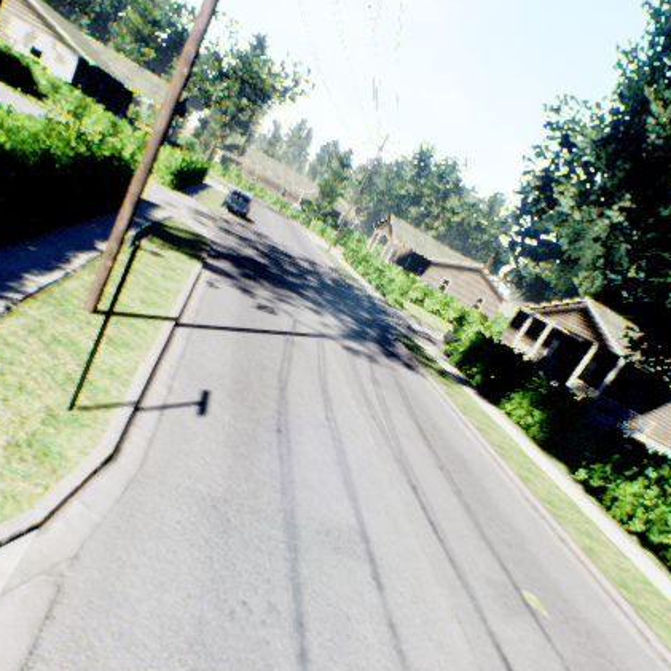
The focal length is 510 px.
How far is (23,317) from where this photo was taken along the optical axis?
7305 millimetres

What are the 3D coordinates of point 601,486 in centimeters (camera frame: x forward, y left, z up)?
(1552, -829, -476)

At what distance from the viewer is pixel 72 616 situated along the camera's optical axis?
359cm

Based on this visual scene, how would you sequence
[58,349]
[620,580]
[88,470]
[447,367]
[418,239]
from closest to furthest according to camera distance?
[88,470] < [58,349] < [620,580] < [447,367] < [418,239]

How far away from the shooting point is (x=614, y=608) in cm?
850

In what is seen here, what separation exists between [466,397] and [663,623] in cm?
1047

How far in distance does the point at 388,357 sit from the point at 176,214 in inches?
487

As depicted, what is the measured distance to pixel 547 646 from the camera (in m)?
6.33

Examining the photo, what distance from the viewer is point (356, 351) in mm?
16905

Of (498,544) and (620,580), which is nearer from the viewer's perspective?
(498,544)

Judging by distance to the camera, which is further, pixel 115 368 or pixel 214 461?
pixel 115 368

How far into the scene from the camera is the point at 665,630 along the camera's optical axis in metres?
8.40

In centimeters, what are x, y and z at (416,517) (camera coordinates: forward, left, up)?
(789, -129, -291)

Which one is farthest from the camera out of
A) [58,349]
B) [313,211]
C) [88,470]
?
[313,211]

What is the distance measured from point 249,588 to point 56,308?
5736mm

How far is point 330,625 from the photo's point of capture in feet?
15.6

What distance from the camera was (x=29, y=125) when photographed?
10463mm

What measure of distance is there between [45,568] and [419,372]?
16.4 m

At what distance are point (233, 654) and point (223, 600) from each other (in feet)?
1.79

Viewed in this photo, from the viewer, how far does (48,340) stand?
7.07 meters

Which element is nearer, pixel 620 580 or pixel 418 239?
pixel 620 580

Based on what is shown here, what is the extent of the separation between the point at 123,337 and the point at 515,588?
24.0 ft

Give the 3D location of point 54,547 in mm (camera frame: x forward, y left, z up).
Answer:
(4070, 2315, -1757)
